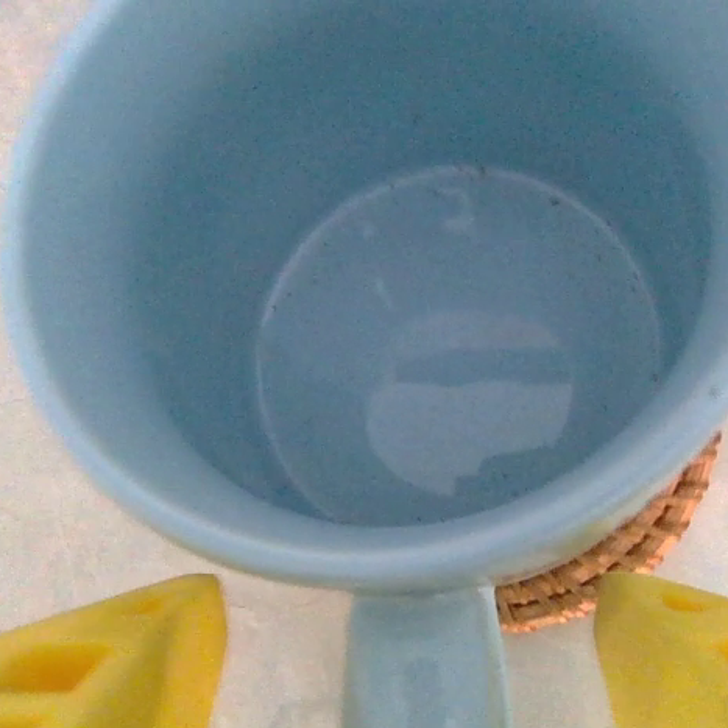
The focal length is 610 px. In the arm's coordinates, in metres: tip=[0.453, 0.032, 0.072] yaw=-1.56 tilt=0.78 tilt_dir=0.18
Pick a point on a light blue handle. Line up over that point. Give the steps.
Light blue handle: pixel (424, 686)
Where the gripper would land: (409, 607)
Gap right in the picture ≈ 0.004 m
Gap up in the picture ≈ -0.009 m
Picture right, in the arm's axes = (cos(yaw), sin(yaw)) = (cos(-1.56), sin(-1.56)) = (0.011, -1.000)
Picture up, in the arm's axes = (-sin(yaw), cos(yaw)) = (1.000, 0.011)
Move = gap right × picture right + gap up × picture up = 0.004 × (0.011, -1.000) + (-0.009) × (1.000, 0.011) = (-0.009, -0.004) m
Goal = tip + move = (0.453, 0.032) + (-0.009, -0.004) = (0.444, 0.028) m
Length of the move = √((-0.009)² + (-0.004)²) = 0.010 m
Lined up already (within 0.02 m)? 0.010 < 0.02, so yes
